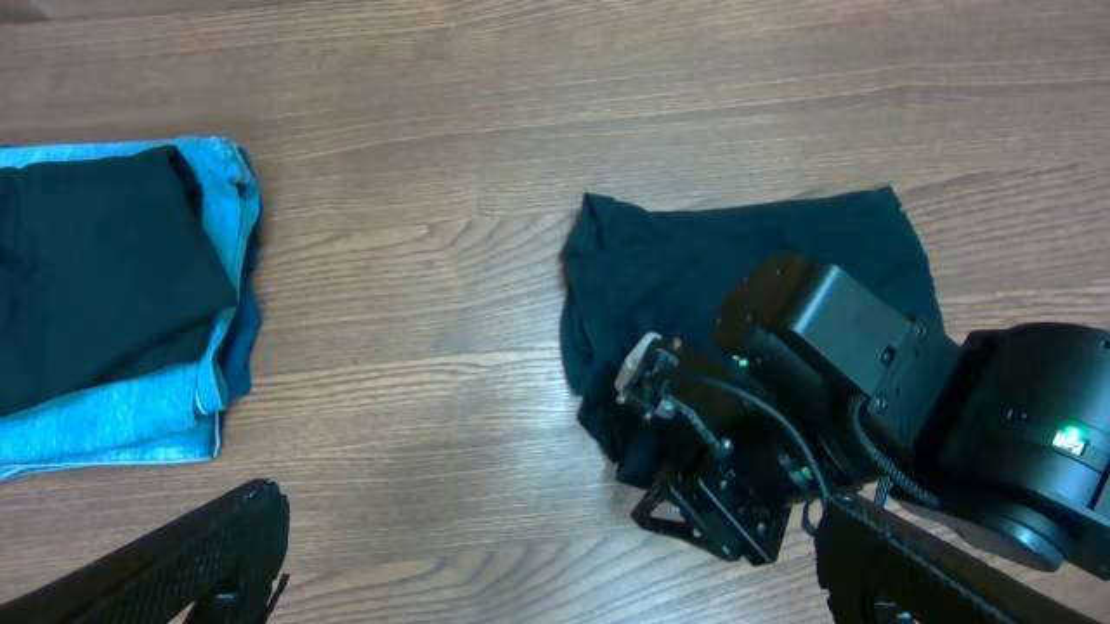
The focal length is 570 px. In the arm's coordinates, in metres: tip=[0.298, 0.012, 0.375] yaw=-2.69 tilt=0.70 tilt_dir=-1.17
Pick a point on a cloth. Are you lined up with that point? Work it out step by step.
Cloth: at (136, 422)
Going straight down, the gripper lands at: (533, 466)
Error right in the image ≈ -0.290 m
Error up in the image ≈ 0.028 m
Image right, in the arm's axes = (cos(yaw), sin(yaw)) = (cos(-2.69), sin(-2.69)) = (-0.900, -0.436)
Image up, in the arm's axes = (-sin(yaw), cos(yaw)) = (0.436, -0.900)
Move = error right × image right + error up × image up = -0.290 × (-0.900, -0.436) + 0.028 × (0.436, -0.900) = (0.273, 0.101) m
Goal = tip + move = (0.298, 0.012) + (0.273, 0.101) = (0.571, 0.113) m
Length of the move = √(0.273² + 0.101²) = 0.291 m
Lined up (within 0.02 m)? 0.291 ≥ 0.02, so no
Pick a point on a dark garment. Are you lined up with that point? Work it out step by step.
Dark garment: at (656, 266)
Going straight down, the gripper lands at: (533, 466)
Error right in the image ≈ 0.104 m
Error up in the image ≈ 0.174 m
Image right, in the arm's axes = (cos(yaw), sin(yaw)) = (cos(-2.69), sin(-2.69)) = (-0.900, -0.436)
Image up, in the arm's axes = (-sin(yaw), cos(yaw)) = (0.436, -0.900)
Move = error right × image right + error up × image up = 0.104 × (-0.900, -0.436) + 0.174 × (0.436, -0.900) = (-0.018, -0.202) m
Goal = tip + move = (0.298, 0.012) + (-0.018, -0.202) = (0.280, -0.190) m
Length of the move = √((-0.018)² + (-0.202)²) = 0.203 m
Lined up (within 0.02 m)? 0.203 ≥ 0.02, so no
